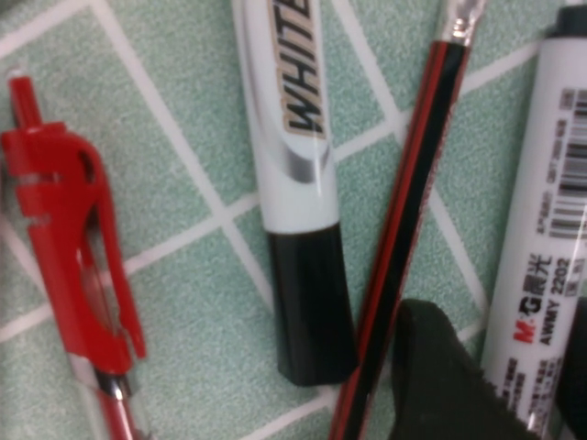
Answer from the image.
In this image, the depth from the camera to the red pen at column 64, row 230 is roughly 9.6 cm.
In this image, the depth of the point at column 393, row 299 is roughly 10.8 cm.
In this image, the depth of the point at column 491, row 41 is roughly 10.0 cm.
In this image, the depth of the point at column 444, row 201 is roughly 10.7 cm.
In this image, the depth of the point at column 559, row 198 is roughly 9.9 cm.
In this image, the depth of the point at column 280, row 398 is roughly 11.6 cm.
